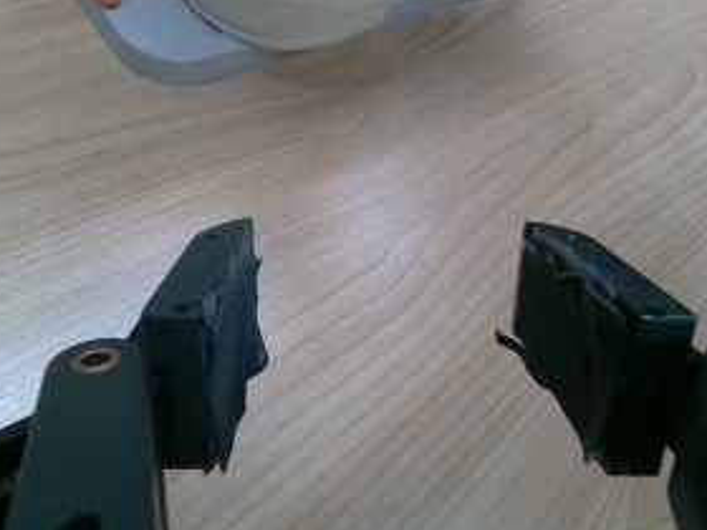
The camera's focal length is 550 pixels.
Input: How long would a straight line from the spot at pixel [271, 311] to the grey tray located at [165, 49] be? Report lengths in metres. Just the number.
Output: 0.101
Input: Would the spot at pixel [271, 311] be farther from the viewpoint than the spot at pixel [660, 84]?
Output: nope
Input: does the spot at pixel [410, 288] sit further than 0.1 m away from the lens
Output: yep
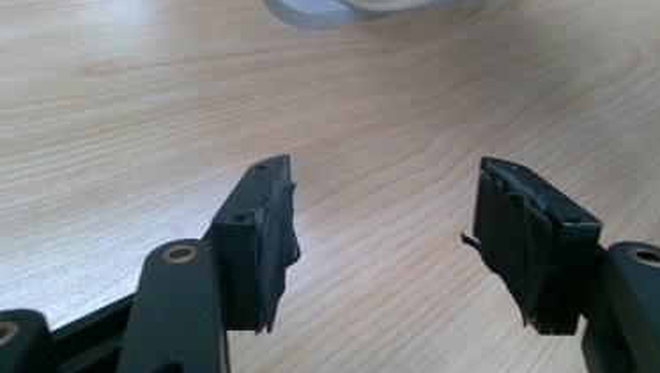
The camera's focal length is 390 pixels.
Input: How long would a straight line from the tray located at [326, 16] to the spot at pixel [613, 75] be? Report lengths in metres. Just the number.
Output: 0.260
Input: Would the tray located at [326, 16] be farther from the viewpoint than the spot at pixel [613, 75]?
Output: nope
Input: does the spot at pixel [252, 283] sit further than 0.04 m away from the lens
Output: yep
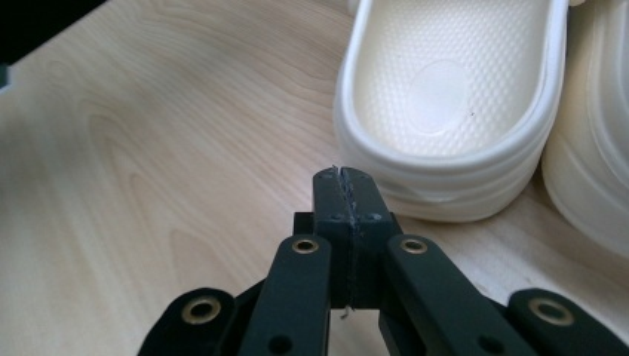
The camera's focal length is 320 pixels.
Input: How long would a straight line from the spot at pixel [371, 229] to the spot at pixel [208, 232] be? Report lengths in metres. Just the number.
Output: 0.117
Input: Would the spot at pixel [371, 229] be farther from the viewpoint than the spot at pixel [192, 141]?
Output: nope
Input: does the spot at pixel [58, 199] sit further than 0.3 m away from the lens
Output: nope
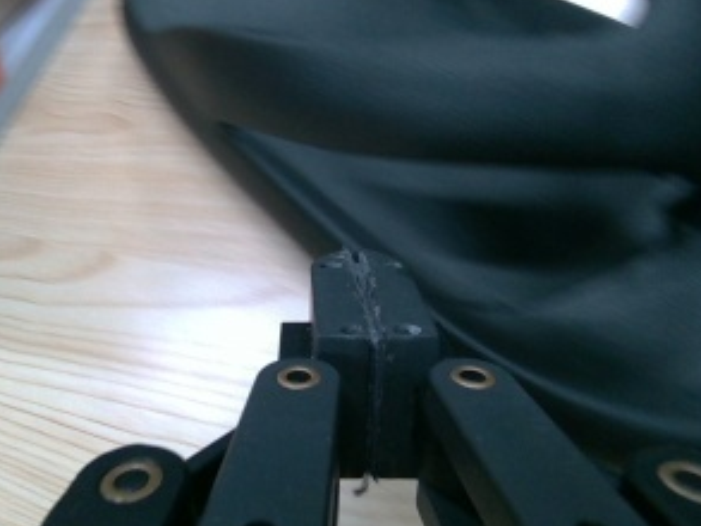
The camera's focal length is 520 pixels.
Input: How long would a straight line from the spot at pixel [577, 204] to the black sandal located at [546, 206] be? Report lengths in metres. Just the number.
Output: 0.007
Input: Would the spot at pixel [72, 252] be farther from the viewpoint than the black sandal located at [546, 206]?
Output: yep
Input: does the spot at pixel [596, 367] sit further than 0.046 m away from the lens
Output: yep
